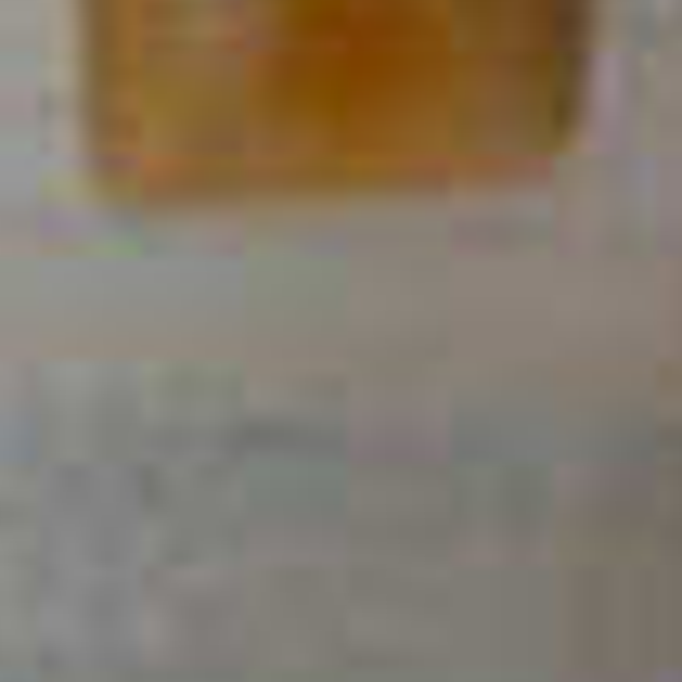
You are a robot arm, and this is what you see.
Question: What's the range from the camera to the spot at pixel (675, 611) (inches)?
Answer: 7.5 inches

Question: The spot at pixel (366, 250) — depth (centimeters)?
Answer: 16.6 centimeters

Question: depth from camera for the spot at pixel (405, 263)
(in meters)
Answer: 0.167 meters

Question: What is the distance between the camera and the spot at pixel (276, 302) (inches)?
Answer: 6.6 inches

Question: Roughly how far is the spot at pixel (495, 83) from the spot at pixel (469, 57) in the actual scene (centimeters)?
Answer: 0.3 centimeters

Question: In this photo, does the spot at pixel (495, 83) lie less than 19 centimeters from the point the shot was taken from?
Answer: yes

